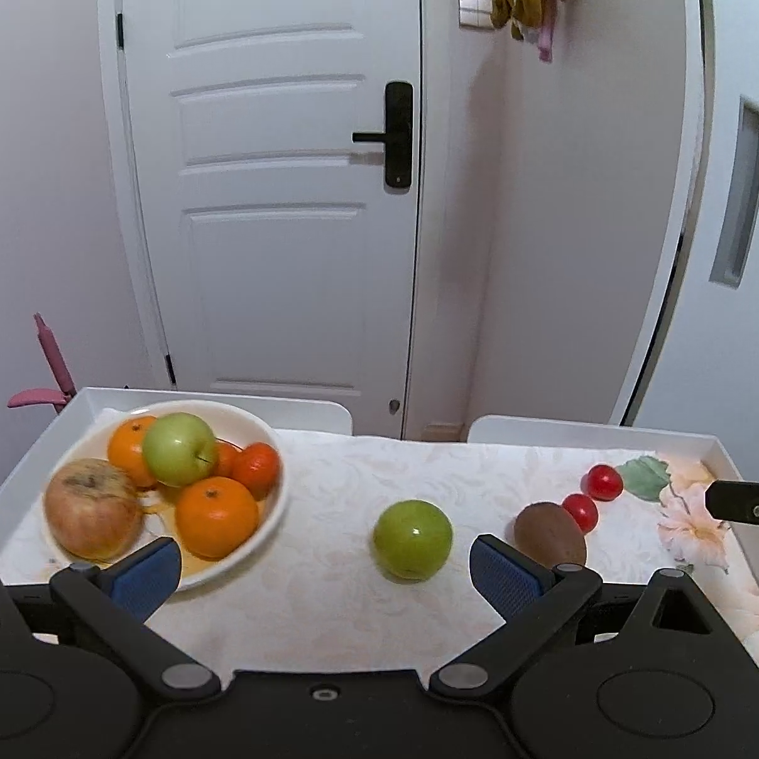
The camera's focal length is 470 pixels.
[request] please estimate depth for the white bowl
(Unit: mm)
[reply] 405 millimeters
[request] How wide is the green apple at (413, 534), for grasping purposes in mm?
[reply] 51 millimeters
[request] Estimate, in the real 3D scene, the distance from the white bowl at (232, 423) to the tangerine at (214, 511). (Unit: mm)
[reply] 122 millimeters
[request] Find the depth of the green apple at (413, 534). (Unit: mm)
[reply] 286 millimeters
